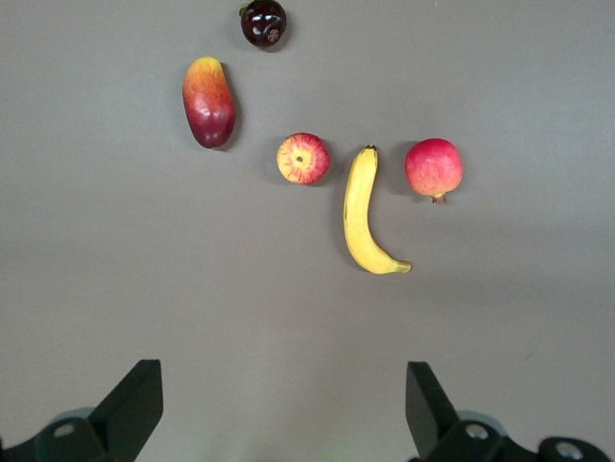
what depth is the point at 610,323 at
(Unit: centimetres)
63 centimetres

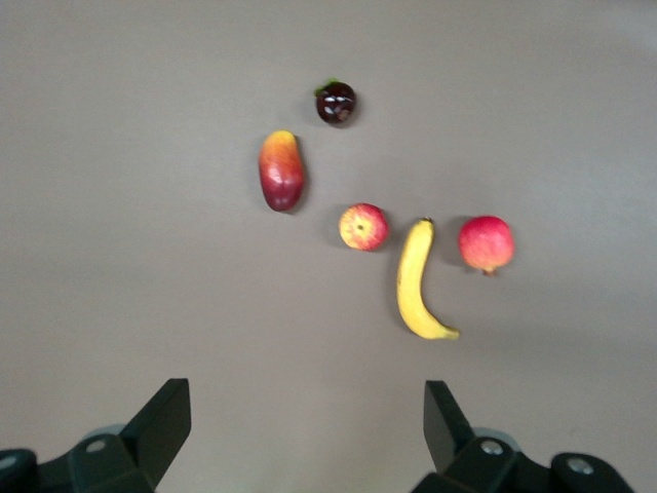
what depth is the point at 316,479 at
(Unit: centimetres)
69 centimetres

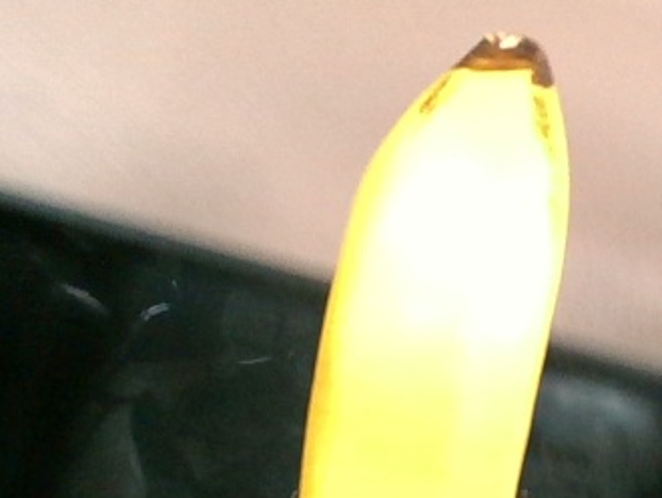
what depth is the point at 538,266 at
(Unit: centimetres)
11 centimetres

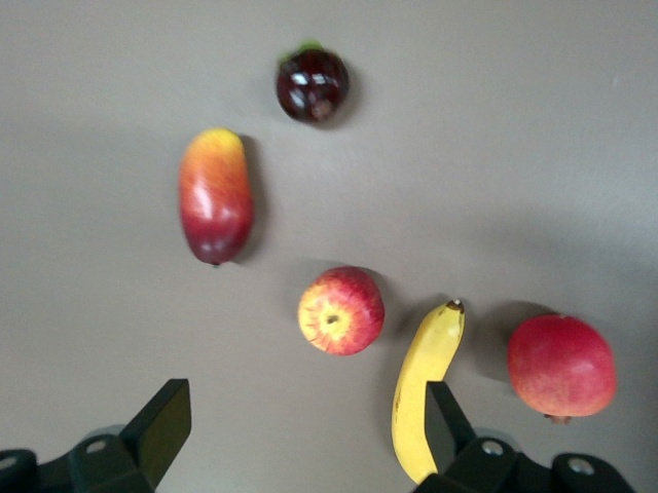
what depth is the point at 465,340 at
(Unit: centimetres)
37 centimetres

